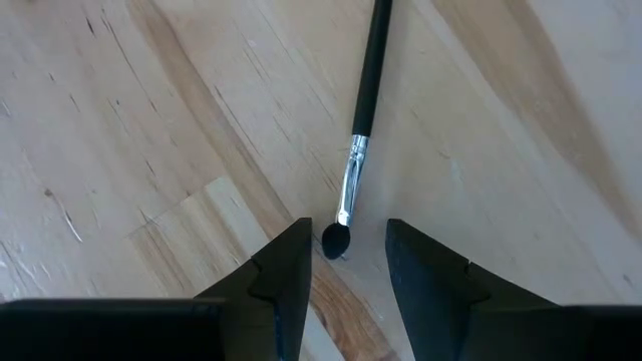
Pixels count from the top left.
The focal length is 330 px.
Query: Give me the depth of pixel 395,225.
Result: 10 cm
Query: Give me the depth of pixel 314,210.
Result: 11 cm
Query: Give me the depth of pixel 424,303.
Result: 8 cm
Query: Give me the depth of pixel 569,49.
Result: 11 cm
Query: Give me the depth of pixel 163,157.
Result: 11 cm
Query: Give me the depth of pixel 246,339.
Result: 4 cm
